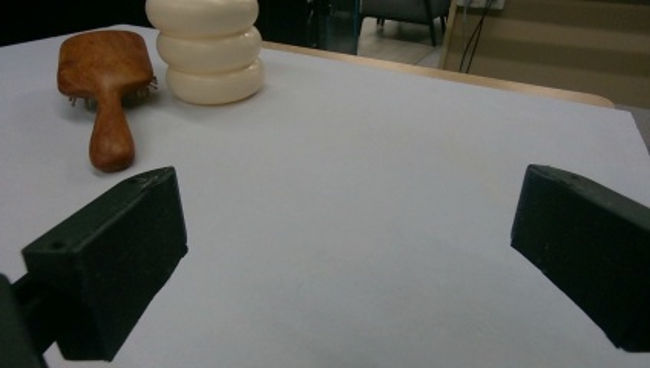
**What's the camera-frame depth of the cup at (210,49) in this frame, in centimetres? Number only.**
30.4

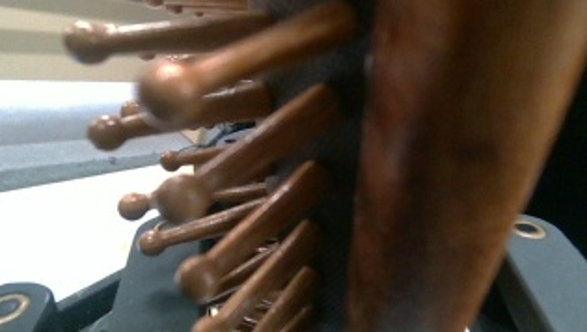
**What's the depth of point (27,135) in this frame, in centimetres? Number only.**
147.2

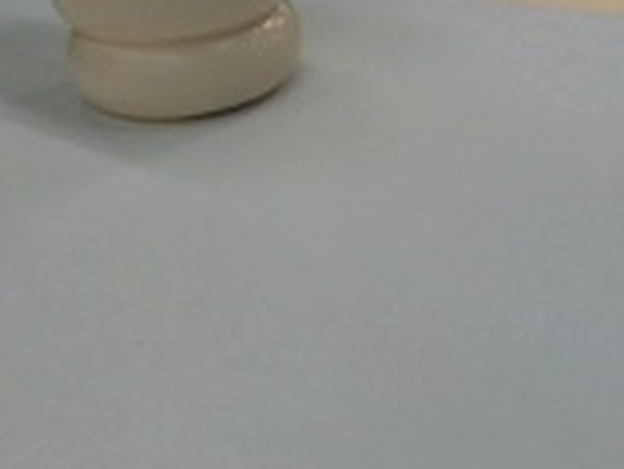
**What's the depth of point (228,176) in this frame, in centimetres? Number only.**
31.2

